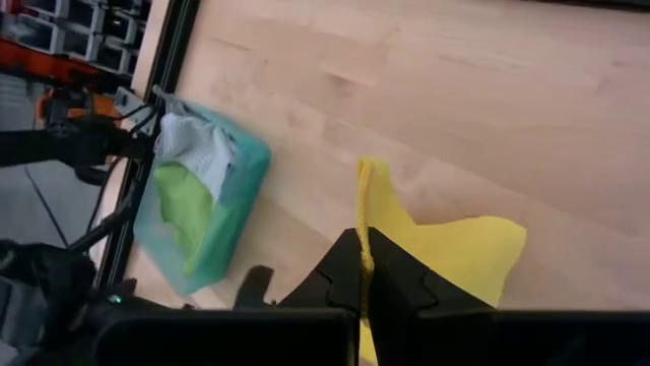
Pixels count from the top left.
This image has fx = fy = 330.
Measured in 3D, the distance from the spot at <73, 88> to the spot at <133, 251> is 176 centimetres.
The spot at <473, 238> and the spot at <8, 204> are 579 centimetres apart.
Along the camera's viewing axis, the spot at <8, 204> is 423 centimetres out.
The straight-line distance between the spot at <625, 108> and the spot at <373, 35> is 25 centimetres.
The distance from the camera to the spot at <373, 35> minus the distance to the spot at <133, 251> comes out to -32 centimetres.
